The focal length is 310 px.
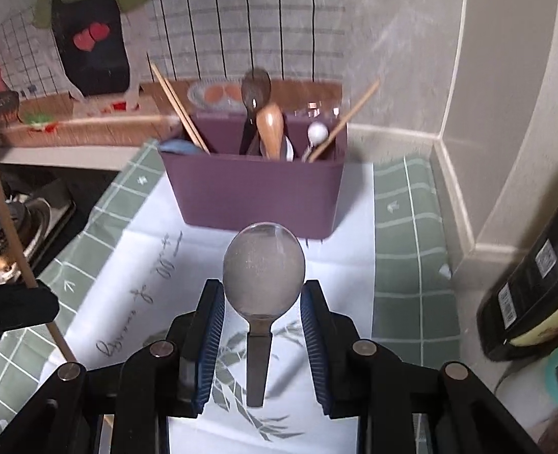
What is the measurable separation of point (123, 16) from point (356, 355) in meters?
0.489

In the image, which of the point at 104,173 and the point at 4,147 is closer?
the point at 104,173

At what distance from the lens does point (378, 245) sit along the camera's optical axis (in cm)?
33.6

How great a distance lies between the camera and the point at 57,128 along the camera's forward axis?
0.503 meters

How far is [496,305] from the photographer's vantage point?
0.233 m

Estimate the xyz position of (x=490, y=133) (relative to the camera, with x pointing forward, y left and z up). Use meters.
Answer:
(0.239, -0.202, 0.084)

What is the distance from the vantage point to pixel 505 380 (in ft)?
0.679

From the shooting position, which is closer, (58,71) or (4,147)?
(58,71)

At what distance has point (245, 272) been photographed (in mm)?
131

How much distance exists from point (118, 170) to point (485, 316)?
0.525 metres

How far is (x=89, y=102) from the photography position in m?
0.461

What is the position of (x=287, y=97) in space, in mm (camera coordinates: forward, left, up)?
(401, -12, 175)

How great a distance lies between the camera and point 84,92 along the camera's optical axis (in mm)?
446

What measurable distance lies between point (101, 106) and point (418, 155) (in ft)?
1.725

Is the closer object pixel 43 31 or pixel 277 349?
pixel 277 349

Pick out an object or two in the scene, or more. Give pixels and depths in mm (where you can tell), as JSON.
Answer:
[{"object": "metal spoon", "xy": [264, 275]}, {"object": "holder", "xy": [259, 193], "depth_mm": 309}]

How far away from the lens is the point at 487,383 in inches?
8.62

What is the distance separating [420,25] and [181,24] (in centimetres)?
30.7
